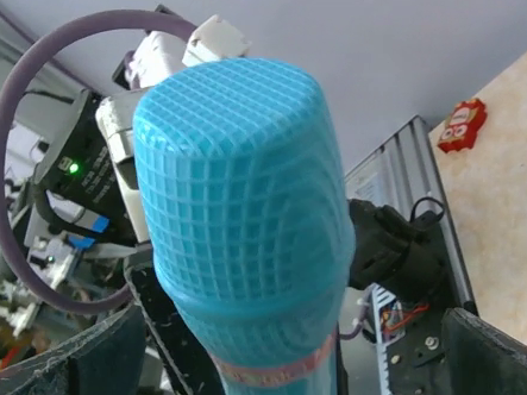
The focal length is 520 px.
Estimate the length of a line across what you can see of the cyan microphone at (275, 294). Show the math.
Actual span ≈ 3.5 cm
Endpoints: (179, 312), (346, 282)
Span in the image = √((346 - 179)² + (312 - 282)²) = 170 px
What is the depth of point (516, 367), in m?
0.098
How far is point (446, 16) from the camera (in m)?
0.682
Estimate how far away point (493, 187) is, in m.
0.586
